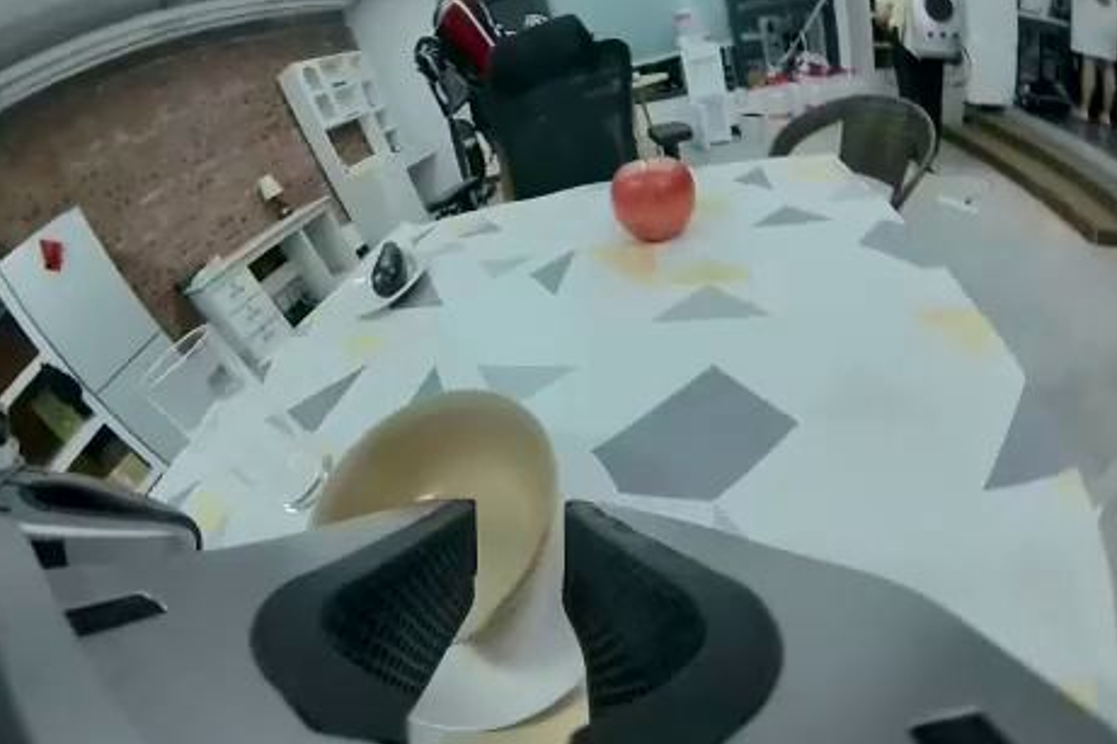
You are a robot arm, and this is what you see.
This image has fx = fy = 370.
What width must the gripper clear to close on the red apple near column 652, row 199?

Roughly 7.4 centimeters.

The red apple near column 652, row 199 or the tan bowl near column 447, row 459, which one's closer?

The tan bowl, I think.

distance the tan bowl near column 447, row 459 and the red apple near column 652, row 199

Estimated: 26.3 centimeters.

